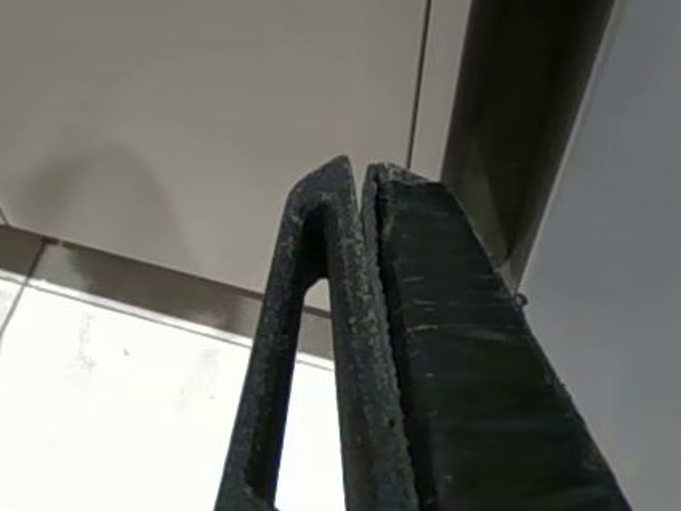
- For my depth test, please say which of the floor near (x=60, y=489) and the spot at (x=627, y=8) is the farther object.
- The floor near (x=60, y=489).
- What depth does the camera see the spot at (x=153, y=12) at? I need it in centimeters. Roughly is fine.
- 53 centimeters.
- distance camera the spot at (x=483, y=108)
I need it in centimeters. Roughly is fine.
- 55 centimeters.
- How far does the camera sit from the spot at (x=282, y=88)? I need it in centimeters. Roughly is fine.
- 56 centimeters.
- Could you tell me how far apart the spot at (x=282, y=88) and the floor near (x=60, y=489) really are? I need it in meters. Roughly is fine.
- 0.42 meters.
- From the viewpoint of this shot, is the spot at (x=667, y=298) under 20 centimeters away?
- No.
